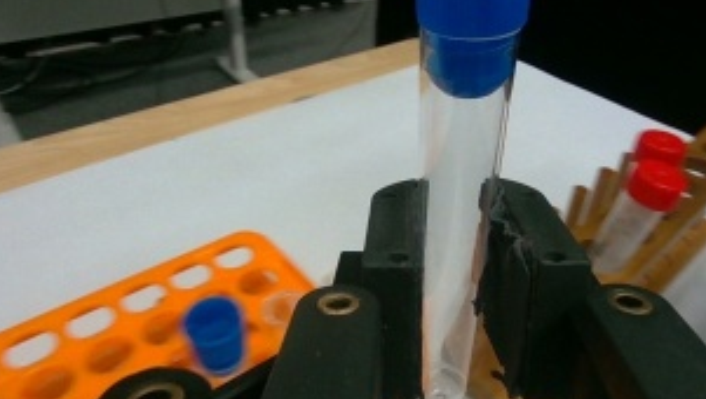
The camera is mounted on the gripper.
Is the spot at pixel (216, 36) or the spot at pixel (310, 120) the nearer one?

The spot at pixel (310, 120).

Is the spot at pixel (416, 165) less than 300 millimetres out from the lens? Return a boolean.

False

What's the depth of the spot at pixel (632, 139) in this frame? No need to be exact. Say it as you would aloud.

Four hundred seventy-two millimetres.

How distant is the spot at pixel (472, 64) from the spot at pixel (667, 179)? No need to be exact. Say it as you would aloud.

One hundred sixty millimetres.

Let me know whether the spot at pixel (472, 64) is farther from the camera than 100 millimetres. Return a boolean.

False

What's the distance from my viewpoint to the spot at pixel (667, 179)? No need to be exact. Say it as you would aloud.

One hundred eighty-one millimetres.

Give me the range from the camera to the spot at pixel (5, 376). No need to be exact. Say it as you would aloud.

Two hundred nine millimetres.

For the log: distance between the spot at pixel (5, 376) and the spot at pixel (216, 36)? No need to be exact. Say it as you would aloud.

Two thousand two hundred twelve millimetres.

